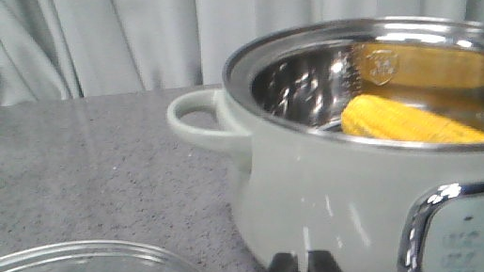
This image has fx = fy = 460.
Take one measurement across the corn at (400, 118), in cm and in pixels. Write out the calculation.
Actual size ≈ 11.5 cm
Edges: (342, 112), (472, 127)
Apparent size = √((472 - 342)² + (127 - 112)²) = 131 px
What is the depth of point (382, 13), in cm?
65.3
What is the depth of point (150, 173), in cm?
46.9
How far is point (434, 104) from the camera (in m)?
0.409
